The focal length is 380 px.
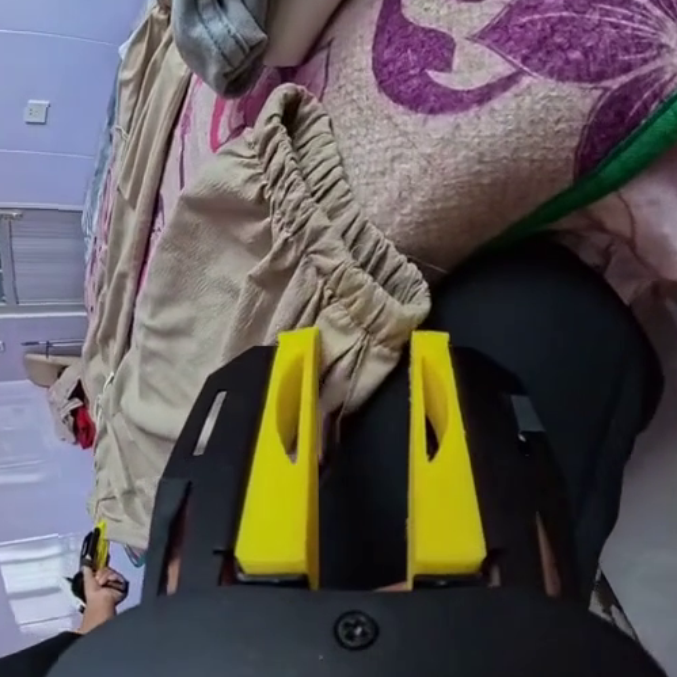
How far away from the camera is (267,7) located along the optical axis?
155 millimetres

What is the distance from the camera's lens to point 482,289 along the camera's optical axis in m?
0.175

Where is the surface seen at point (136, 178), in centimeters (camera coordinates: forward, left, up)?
(52.7, 32.0, 24.8)

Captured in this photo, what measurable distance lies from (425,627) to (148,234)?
592mm

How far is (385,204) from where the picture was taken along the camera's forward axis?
163mm

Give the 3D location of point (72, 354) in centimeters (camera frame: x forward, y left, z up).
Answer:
(249.0, 199.4, -12.0)

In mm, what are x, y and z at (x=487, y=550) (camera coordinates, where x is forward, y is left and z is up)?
(59, -26, -38)

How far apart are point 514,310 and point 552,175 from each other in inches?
2.46

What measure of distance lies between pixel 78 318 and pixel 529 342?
2887 mm

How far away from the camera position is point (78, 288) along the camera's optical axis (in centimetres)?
218.7

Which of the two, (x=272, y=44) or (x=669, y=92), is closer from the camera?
(x=669, y=92)

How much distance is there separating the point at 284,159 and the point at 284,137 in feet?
0.039

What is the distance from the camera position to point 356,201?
0.171m

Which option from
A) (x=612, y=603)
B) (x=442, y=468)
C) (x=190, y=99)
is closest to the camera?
(x=442, y=468)

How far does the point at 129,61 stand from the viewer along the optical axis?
17.71 inches

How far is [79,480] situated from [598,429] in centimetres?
328.5

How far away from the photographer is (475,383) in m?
0.093

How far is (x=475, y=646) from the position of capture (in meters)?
0.041

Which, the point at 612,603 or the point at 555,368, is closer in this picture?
the point at 555,368

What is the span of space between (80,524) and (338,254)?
125.43 inches

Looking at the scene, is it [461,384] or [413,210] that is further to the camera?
[413,210]

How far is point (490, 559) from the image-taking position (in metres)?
0.059

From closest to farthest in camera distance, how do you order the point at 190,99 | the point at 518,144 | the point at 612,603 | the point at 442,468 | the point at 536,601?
1. the point at 536,601
2. the point at 442,468
3. the point at 518,144
4. the point at 190,99
5. the point at 612,603
